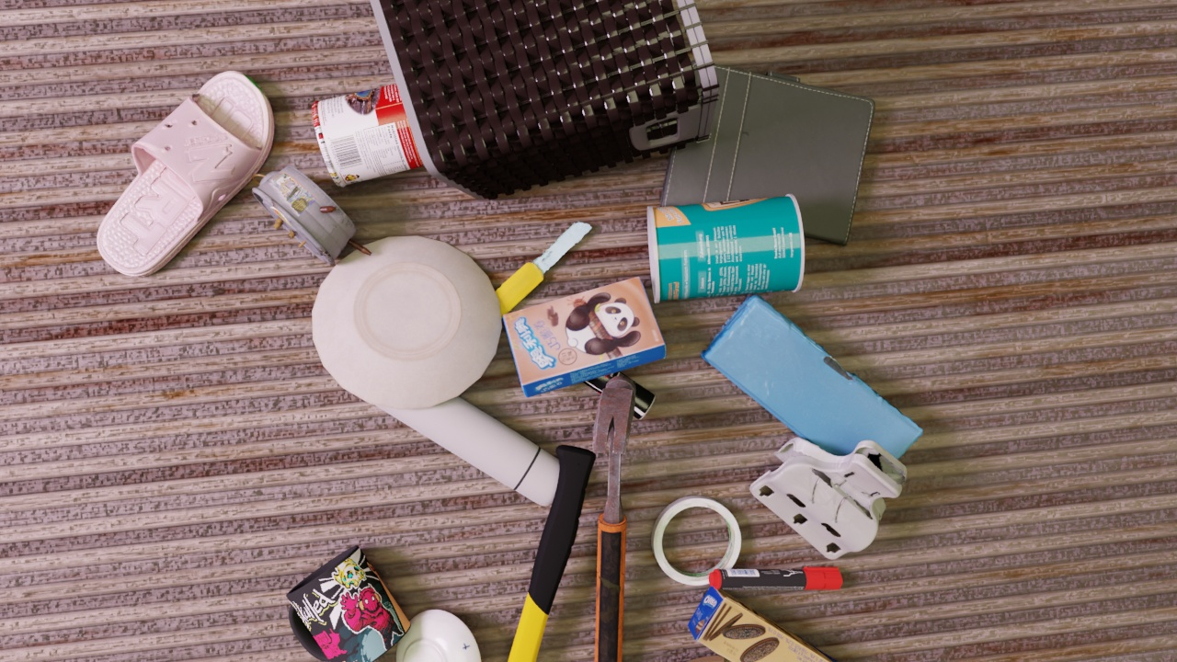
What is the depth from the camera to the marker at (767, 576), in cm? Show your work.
Opposite edges: (708, 578), (842, 578)
Physical size parallel to the image plane ≈ 14.2 cm
Size in pixels = 842 − 708 = 134 px
Focal length ≈ 840 px
Distance from the camera = focal length × physical size / size in pixels = 840 × 14.2 / 134 = 89.0 cm
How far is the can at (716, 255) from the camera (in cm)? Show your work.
Opposite edges: (649, 255), (804, 241)
Physical size parallel to the image plane ≈ 15.9 cm
Size in pixels = √((804 − 649)² + (255 − 241)²) = 156 px
Distance from the camera = focal length × physical size / size in pixels = 840 × 15.9 / 156 = 85.6 cm
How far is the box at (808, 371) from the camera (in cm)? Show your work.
Opposite edges: (728, 319), (899, 459)
Physical size parallel to the image plane ≈ 23.7 cm
Size in pixels = √((899 − 728)² + (459 − 319)²) = 221 px
Distance from the camera = focal length × physical size / size in pixels = 840 × 23.7 / 221 = 90.1 cm
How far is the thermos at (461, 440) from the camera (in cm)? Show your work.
Opposite edges: (389, 409), (548, 506)
Physical size parallel to the image plane ≈ 19.2 cm
Size in pixels = √((548 − 389)² + (506 − 409)²) = 186 px
Distance from the camera = focal length × physical size / size in pixels = 840 × 19.2 / 186 = 86.7 cm
